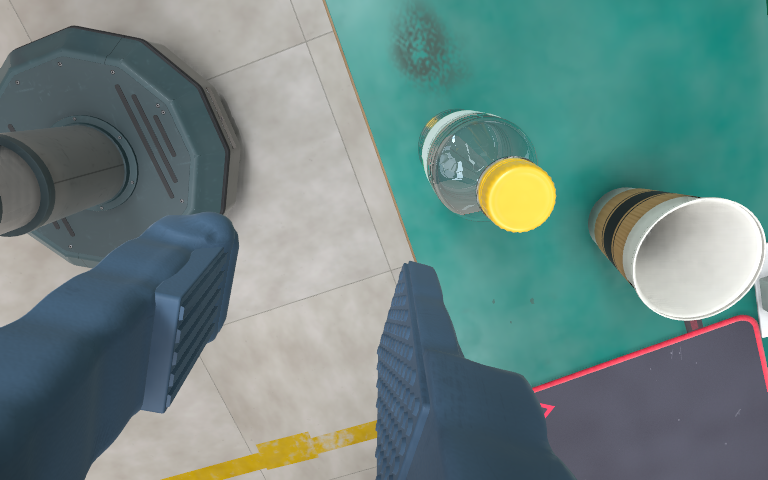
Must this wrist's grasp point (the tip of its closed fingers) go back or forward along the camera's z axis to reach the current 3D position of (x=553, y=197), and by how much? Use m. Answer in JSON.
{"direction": "forward", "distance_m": 0.059}

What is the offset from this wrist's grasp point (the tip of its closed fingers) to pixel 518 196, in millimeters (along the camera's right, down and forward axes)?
(57, -39, 59)

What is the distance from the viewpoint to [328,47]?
108.0 centimetres

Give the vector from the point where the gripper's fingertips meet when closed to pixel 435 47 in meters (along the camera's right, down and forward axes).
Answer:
(0.041, -0.179, 0.241)

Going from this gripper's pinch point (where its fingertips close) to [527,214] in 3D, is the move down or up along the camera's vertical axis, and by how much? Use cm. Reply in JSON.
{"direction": "up", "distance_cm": 3.2}

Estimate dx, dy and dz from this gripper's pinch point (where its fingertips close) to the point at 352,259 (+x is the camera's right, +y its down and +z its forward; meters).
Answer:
(-0.085, 0.031, 1.093)

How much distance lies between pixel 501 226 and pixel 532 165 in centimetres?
2.9

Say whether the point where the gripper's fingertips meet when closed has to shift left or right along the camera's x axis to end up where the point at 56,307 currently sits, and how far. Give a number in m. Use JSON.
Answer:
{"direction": "left", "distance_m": 0.054}

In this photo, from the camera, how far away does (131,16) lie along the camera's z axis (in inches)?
41.80

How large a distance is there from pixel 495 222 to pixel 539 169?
1.14 inches

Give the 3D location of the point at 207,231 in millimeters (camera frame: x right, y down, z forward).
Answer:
(-44, -2, 116)

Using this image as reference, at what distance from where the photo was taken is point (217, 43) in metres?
1.08

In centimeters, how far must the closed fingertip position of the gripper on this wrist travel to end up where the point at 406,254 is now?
109.0

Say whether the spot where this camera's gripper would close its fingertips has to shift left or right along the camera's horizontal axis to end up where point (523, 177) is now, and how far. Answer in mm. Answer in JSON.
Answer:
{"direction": "right", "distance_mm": 59}

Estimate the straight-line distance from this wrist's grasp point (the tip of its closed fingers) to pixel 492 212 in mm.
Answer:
83

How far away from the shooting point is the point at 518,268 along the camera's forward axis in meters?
0.44

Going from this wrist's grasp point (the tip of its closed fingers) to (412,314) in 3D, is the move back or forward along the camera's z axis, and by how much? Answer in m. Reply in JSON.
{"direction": "back", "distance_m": 0.037}

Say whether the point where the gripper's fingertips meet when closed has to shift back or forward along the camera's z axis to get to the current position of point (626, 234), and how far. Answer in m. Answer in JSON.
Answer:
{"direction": "forward", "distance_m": 0.199}

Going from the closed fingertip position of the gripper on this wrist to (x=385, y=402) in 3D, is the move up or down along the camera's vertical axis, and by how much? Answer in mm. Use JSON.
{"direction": "down", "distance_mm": 18}

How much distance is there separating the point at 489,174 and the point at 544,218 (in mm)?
31
